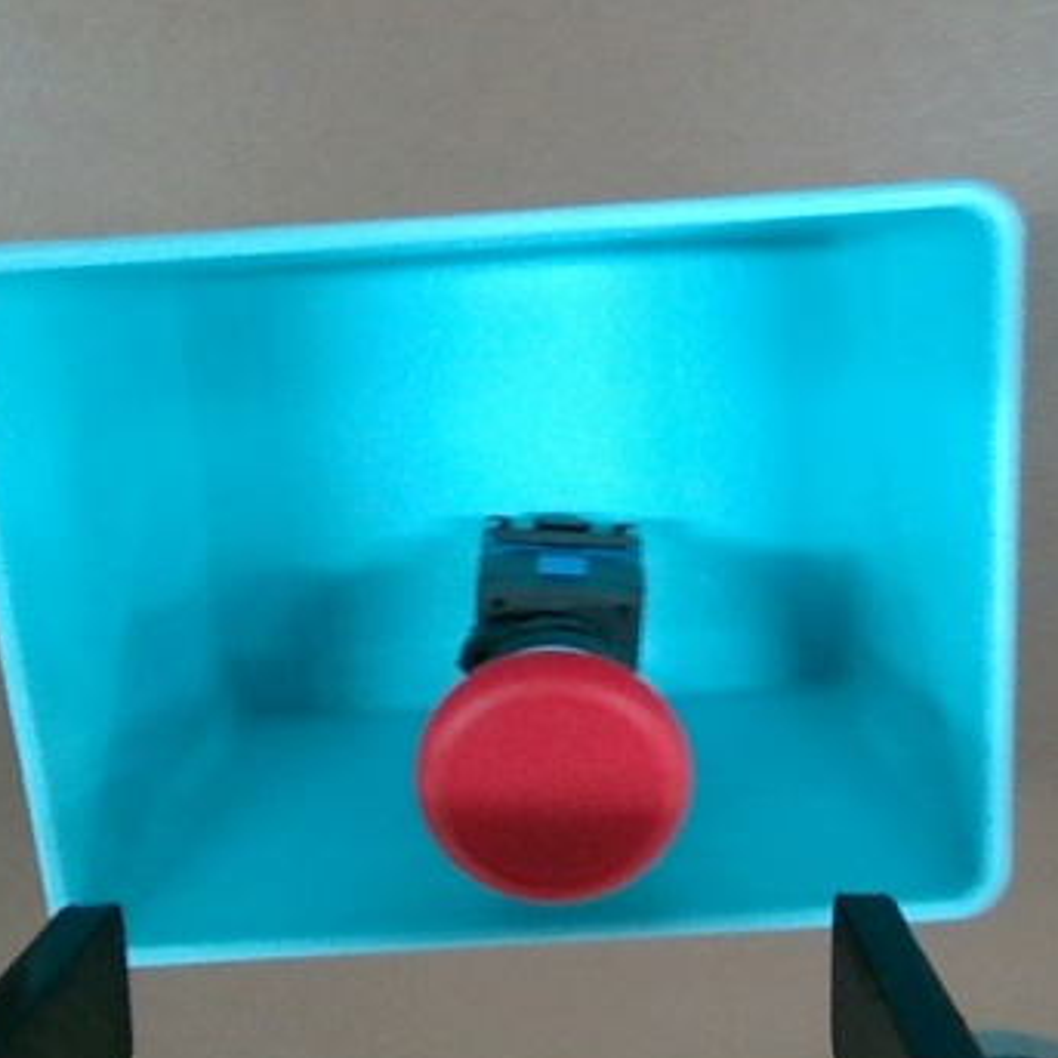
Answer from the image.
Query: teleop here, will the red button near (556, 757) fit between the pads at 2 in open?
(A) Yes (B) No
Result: A
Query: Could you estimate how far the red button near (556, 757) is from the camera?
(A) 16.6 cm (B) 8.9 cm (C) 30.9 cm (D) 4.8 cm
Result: A
